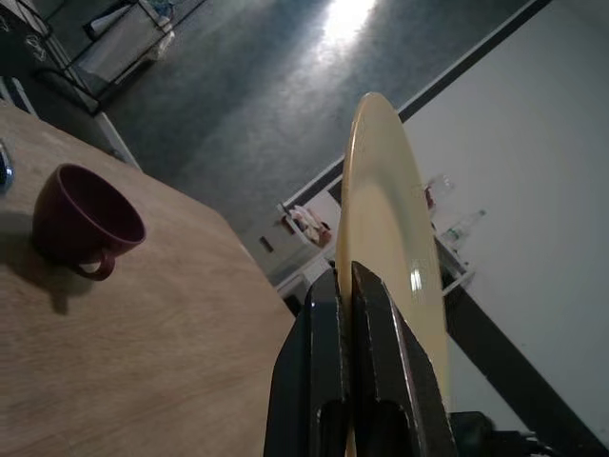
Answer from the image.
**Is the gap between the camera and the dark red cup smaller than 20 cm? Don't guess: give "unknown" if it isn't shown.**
Nope

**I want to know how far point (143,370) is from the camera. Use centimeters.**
35.8 cm

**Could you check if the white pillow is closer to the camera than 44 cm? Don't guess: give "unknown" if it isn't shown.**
unknown

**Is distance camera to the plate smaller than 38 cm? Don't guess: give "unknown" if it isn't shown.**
Yep

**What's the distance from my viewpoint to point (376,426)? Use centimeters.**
6.6 cm

